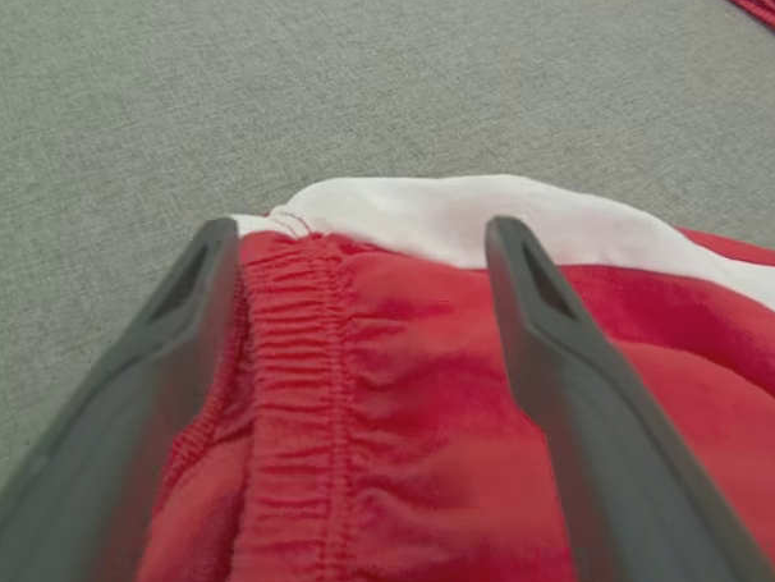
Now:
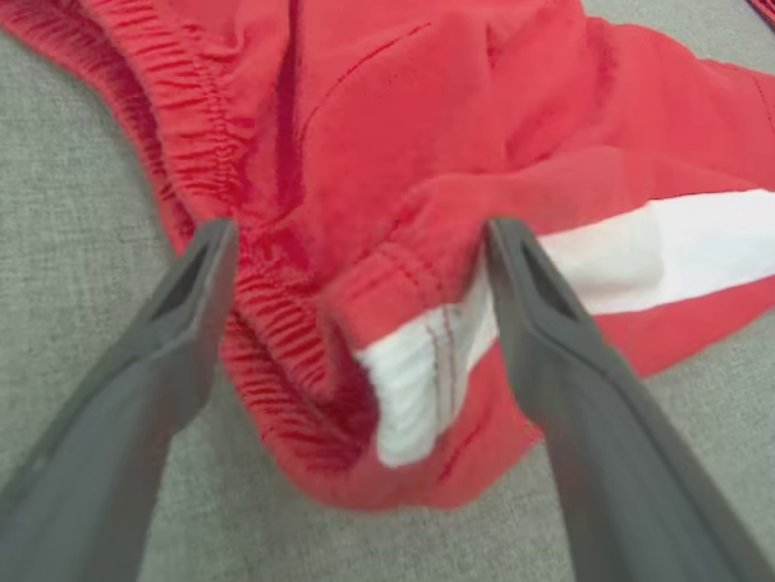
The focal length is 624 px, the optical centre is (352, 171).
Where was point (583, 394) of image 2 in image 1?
on the gripper
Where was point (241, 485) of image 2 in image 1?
out of view
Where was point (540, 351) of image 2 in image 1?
on the gripper
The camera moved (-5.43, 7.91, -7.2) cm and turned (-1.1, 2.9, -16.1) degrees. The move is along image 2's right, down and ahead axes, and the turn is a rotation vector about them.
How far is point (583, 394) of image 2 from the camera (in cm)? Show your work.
Same point in image 1: it moves with the camera, so can't triangulate
Depth by eye ≈ 7.0 cm
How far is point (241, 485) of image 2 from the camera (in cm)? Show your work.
Same point in image 1: out of view, so can't triangulate
Depth by eye ≈ 12.6 cm
